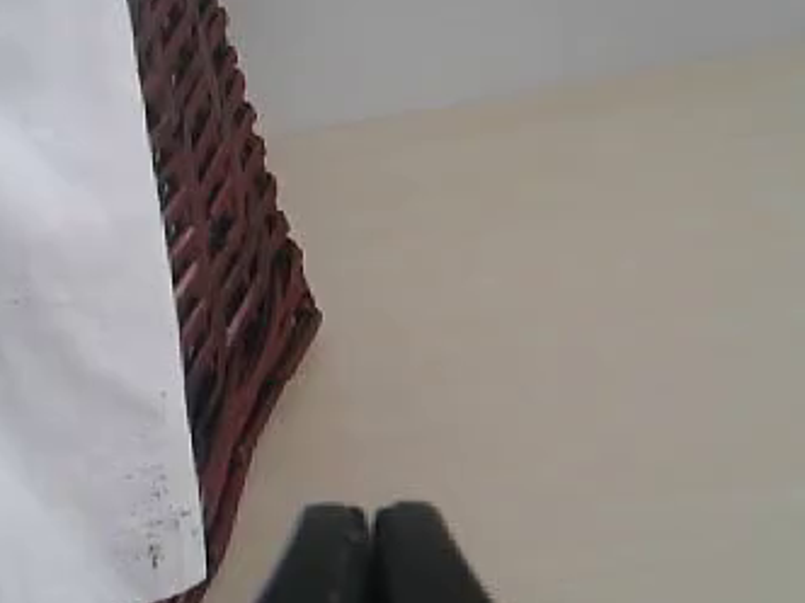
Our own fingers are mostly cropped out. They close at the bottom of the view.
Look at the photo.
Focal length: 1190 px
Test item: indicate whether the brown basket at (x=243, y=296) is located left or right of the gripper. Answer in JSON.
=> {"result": "left"}
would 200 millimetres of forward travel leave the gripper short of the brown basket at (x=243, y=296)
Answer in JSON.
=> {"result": true}
